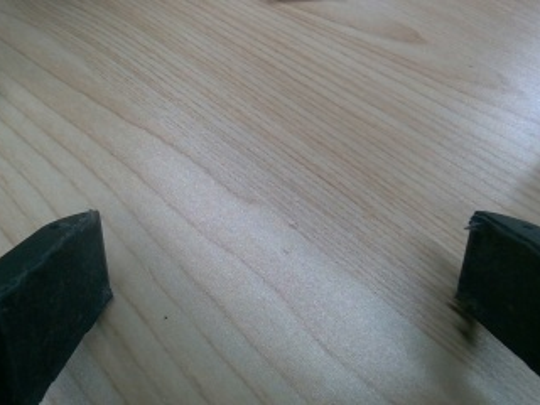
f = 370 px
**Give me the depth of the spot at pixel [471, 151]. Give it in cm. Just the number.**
11.9

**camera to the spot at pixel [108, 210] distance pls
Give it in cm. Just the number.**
10.4

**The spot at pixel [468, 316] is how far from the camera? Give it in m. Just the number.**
0.095

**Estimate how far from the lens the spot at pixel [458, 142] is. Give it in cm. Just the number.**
12.0

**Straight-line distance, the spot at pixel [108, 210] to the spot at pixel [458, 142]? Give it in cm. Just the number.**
11.0

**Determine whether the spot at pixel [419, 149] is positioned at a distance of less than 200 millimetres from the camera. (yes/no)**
Yes.

